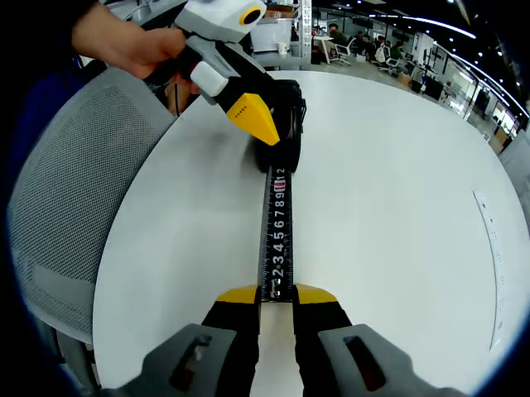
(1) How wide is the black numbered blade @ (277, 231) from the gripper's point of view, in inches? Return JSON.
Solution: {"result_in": 0.9}
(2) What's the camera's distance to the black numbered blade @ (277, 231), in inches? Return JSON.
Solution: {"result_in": 5.4}
